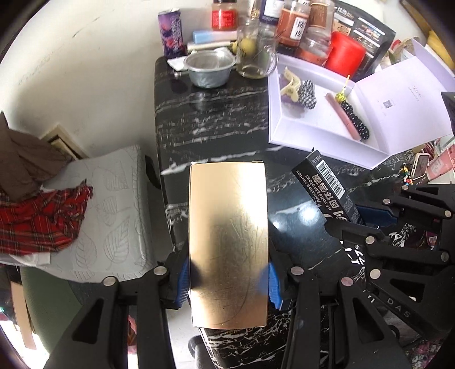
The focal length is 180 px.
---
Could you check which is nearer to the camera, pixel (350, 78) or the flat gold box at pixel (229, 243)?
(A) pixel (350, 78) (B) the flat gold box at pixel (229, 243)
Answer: B
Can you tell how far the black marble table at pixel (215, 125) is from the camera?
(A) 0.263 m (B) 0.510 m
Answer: A
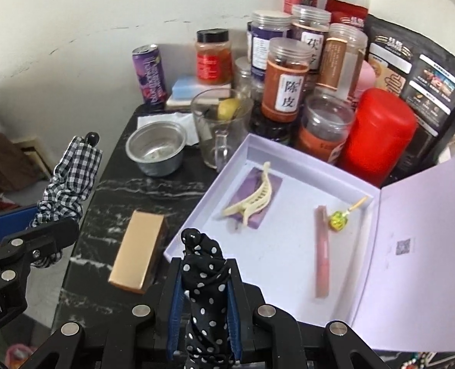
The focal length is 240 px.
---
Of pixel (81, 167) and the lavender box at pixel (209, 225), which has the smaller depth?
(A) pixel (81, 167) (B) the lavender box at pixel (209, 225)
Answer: A
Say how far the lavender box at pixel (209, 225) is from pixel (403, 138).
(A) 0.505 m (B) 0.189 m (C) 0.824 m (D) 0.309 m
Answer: D
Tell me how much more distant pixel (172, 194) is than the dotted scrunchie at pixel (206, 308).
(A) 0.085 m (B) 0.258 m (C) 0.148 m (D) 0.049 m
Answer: B
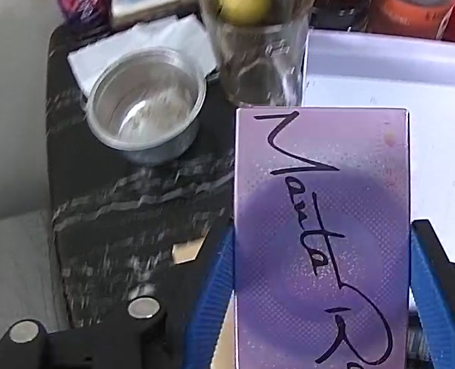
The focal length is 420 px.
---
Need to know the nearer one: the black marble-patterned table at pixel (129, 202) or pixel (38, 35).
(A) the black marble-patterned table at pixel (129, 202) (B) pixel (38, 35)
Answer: A
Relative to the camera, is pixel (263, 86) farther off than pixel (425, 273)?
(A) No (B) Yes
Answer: B
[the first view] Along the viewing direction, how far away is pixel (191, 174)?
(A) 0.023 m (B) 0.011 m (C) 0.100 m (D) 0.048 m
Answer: C
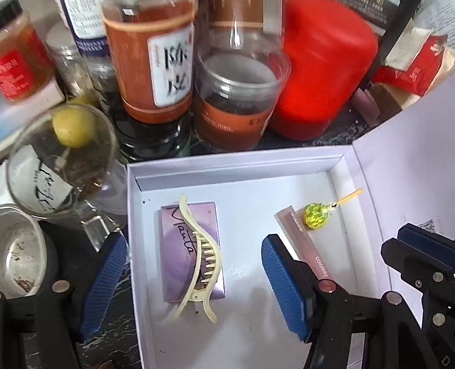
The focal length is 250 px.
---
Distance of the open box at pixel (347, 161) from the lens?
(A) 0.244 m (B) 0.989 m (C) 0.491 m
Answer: A
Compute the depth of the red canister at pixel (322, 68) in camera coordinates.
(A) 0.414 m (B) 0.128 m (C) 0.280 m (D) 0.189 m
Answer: D
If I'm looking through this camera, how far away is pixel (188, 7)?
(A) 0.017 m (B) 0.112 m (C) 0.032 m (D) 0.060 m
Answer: B
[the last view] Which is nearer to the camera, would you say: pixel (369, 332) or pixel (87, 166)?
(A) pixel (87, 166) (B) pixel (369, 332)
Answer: B
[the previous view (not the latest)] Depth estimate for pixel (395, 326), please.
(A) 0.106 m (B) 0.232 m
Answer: A
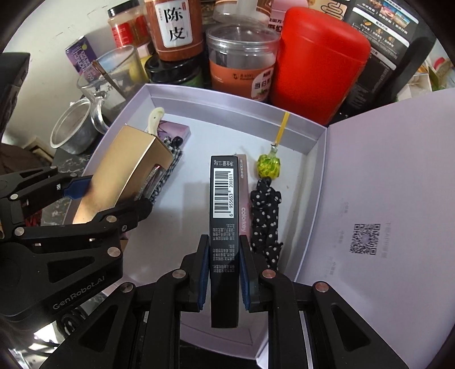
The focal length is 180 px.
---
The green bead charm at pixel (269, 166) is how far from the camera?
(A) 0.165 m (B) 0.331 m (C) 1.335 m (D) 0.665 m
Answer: A
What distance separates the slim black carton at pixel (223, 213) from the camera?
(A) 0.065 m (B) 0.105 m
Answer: B
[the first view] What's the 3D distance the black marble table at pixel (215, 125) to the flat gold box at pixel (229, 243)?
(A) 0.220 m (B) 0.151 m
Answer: A
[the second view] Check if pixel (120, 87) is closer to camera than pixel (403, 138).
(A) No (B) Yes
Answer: A
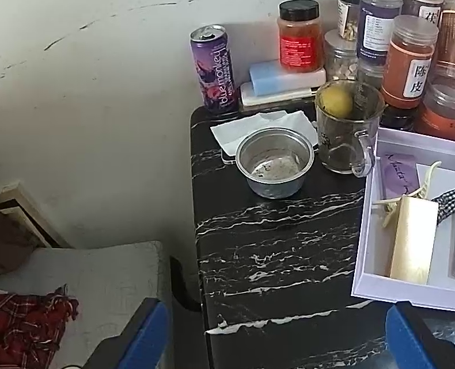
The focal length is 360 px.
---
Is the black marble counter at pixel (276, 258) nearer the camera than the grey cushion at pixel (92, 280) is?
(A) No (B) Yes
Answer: B
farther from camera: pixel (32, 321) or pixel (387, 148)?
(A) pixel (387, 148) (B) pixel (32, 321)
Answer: B
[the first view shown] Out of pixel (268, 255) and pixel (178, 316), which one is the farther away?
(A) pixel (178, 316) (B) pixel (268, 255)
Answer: A
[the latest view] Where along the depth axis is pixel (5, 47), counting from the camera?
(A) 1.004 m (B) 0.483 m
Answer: B
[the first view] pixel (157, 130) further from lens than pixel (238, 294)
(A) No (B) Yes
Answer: B
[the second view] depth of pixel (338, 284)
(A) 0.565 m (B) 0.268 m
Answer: B
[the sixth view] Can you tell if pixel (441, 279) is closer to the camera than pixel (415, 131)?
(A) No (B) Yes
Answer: B
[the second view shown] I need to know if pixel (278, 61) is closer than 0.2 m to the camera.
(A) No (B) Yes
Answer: A
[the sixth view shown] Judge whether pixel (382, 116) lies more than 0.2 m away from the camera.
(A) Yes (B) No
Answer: A
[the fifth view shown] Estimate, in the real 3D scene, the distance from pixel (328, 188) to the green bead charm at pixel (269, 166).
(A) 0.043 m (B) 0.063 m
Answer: B
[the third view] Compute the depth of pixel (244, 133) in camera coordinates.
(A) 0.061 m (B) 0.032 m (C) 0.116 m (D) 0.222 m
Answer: C
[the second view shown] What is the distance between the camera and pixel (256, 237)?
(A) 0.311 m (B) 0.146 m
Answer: A
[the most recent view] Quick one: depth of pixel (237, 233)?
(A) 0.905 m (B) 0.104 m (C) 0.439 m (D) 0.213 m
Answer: C
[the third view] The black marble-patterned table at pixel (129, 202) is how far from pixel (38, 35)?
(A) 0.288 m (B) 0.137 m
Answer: A
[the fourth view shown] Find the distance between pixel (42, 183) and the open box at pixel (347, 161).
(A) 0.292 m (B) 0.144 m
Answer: A
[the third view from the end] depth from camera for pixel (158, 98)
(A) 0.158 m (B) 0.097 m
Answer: A
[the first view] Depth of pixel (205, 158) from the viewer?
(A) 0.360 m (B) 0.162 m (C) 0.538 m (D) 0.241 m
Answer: D
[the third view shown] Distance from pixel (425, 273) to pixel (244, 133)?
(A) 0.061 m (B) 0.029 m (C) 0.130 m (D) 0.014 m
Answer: A
